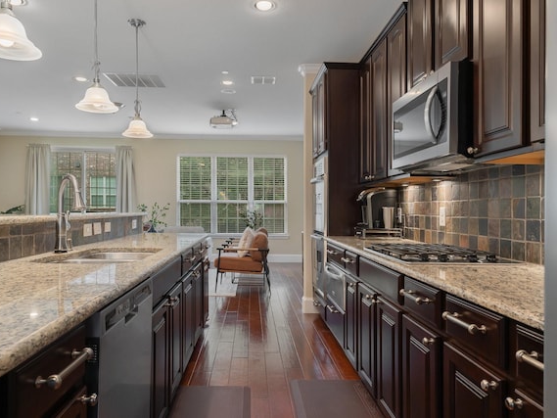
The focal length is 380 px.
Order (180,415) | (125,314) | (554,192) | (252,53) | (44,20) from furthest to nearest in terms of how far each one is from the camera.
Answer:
(252,53) > (44,20) > (180,415) > (125,314) > (554,192)

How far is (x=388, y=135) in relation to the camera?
9.50ft

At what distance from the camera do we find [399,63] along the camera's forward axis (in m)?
2.69

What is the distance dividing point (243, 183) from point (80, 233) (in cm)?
583

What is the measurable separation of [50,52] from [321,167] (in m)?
2.89

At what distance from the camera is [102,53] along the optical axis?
12.2 feet

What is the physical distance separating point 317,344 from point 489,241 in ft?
5.46

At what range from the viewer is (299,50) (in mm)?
3699

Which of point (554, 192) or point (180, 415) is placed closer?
point (554, 192)

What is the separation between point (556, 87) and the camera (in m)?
0.76

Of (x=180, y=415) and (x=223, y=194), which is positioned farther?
(x=223, y=194)

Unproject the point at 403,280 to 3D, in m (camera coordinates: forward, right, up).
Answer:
(1.75, 0.57, -0.32)

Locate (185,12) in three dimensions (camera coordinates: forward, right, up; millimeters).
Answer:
(2940, -724, 1529)

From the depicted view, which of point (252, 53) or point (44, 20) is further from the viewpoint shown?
point (252, 53)

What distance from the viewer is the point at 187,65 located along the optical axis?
13.2 ft

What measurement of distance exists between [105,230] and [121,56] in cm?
192

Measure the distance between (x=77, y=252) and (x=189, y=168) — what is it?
6.16m

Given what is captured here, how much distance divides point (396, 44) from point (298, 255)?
5.93 metres

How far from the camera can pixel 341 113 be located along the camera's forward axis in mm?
3625

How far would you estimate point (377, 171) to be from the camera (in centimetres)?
313

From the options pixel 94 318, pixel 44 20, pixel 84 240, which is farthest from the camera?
pixel 44 20

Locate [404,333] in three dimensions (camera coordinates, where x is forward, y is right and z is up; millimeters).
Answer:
(1724, 564, -557)

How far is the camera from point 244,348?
3.11 metres
